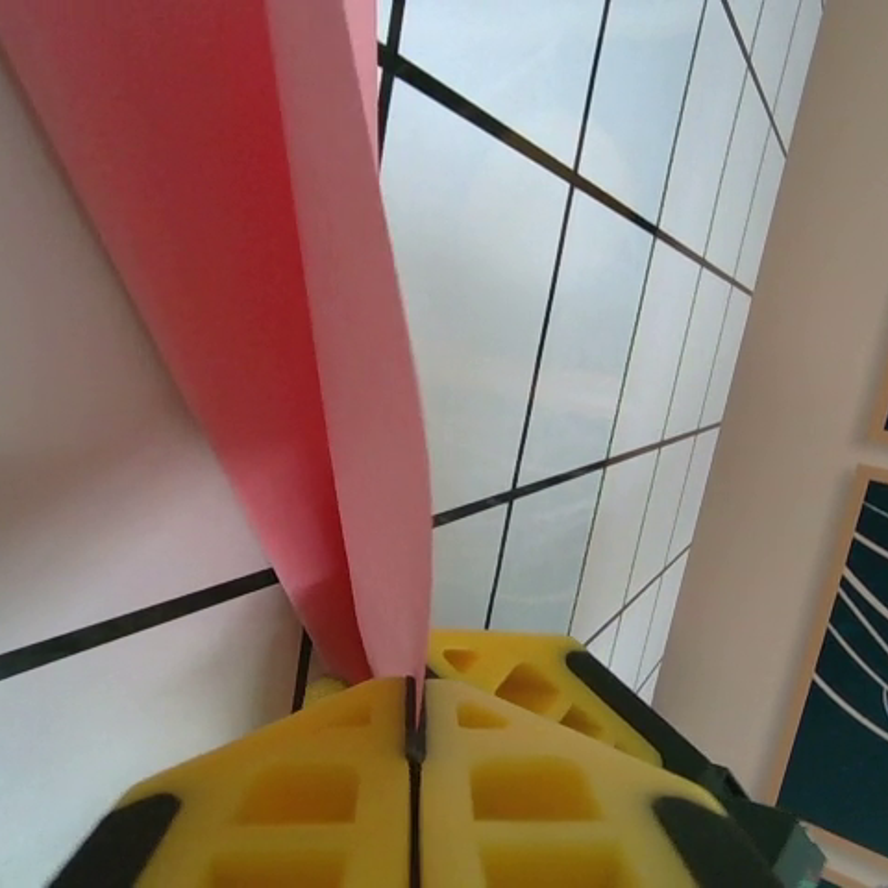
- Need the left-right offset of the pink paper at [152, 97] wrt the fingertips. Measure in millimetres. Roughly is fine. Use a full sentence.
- The sideways correction needed to align the end effector with the pink paper at [152, 97] is 34 mm to the left.
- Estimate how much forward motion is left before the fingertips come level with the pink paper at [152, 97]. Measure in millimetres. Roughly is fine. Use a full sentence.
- Measured along the approach axis, the fingertips are short of the pink paper at [152, 97] by 34 mm.
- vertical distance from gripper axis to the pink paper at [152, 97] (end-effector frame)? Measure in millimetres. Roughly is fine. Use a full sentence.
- In the end effector's frame, the pink paper at [152, 97]'s up/down displacement from the approach line is 71 mm up.
